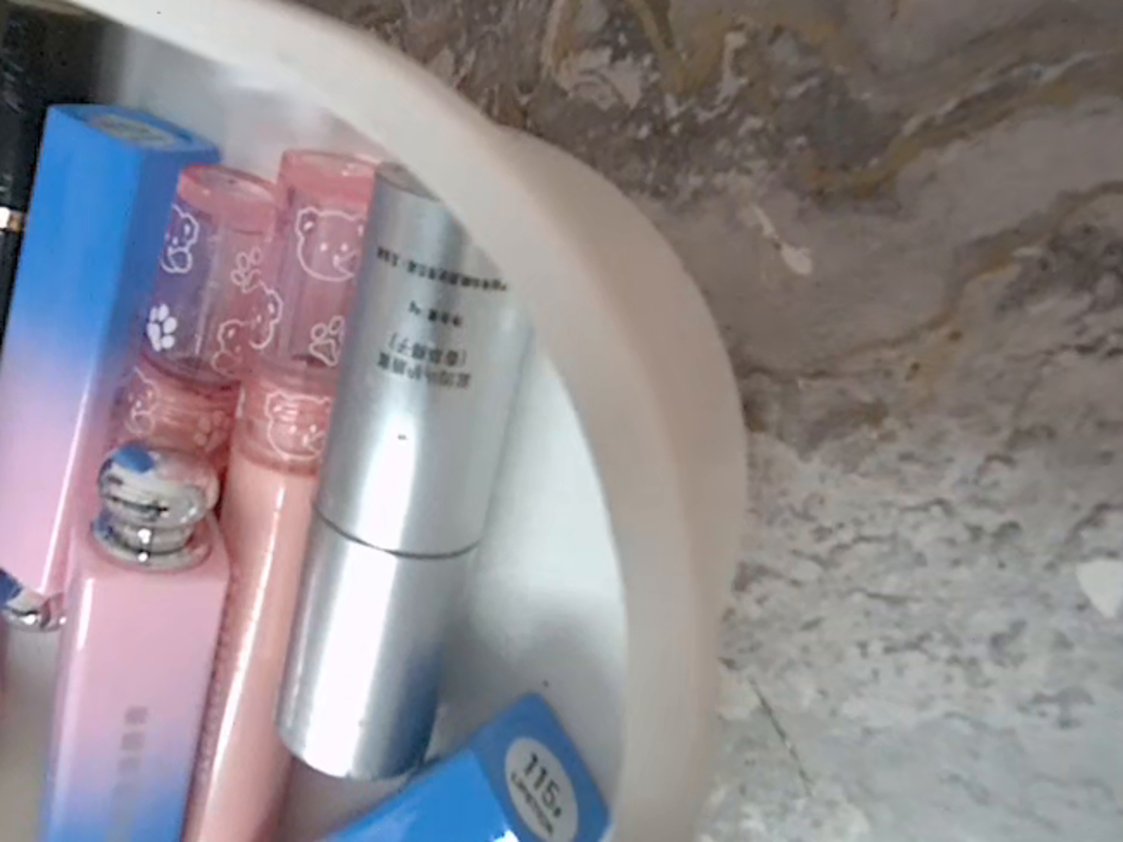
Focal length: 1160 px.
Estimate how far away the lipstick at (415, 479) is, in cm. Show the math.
Physical span ≈ 2.2 cm
Opposite edges: (323, 462), (491, 493)
Span in pixels = √((491 − 323)² + (493 − 462)²) = 171 px
Depth = focal length × physical span ÷ span in pixels = 1160 × 2.2 ÷ 171 = 14.9 cm
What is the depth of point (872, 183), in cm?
13.7
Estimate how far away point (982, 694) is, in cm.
13.7
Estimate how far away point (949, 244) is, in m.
0.133
